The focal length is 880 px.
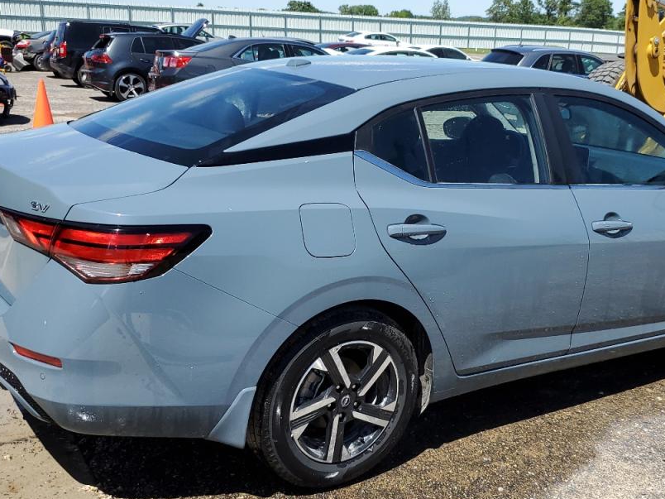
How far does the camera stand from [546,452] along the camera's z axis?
377cm

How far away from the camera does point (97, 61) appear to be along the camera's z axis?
19.3 m

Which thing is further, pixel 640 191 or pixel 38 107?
pixel 38 107

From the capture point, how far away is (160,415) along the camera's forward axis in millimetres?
2956

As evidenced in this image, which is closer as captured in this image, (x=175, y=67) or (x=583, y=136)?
(x=583, y=136)

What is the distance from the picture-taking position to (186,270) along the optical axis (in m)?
2.85

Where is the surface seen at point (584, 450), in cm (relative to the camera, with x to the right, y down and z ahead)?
(111, 88, 380)

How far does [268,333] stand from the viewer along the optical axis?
3.00 meters

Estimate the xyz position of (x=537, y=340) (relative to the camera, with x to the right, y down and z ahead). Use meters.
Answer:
(0.89, 0.40, 3.78)

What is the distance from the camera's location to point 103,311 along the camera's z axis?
2813 mm

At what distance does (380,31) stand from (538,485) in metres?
41.8

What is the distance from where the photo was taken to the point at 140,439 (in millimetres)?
3796

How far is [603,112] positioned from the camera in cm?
412

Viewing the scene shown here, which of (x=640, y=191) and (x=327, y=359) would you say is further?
(x=640, y=191)

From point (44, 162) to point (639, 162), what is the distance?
2714 millimetres

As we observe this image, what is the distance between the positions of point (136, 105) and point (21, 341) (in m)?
1.44

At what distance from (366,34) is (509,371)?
31.4 metres

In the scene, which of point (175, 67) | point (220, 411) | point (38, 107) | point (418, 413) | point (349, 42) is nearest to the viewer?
point (220, 411)

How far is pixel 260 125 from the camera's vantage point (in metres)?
3.29

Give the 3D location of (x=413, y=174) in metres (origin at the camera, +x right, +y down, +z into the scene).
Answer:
(0.31, -0.29, 3.41)

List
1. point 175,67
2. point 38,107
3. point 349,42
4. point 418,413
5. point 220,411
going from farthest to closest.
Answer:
point 349,42 > point 175,67 > point 38,107 > point 418,413 > point 220,411

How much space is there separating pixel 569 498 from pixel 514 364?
2.04ft

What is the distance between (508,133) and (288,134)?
3.54ft
